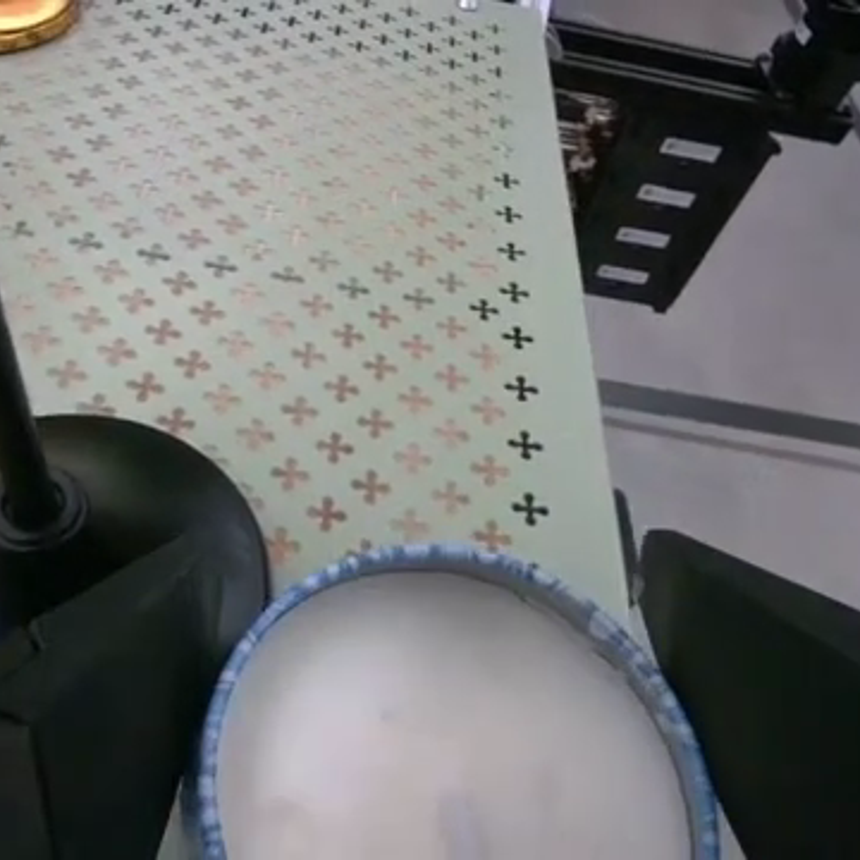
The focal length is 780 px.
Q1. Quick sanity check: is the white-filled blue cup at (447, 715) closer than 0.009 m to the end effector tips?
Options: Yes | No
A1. No

